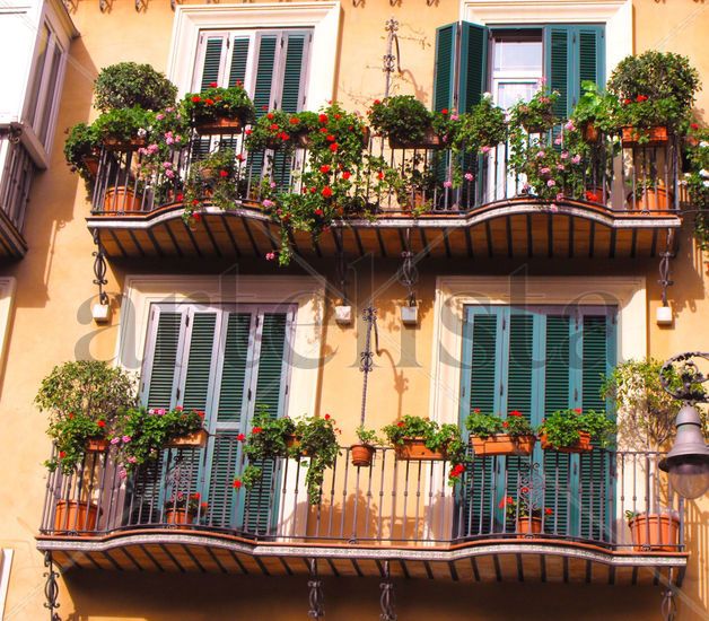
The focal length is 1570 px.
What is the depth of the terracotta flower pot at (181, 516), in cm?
1356.2
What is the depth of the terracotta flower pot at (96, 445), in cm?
1375.8
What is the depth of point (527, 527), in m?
13.13
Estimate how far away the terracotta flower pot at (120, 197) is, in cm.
1538.3
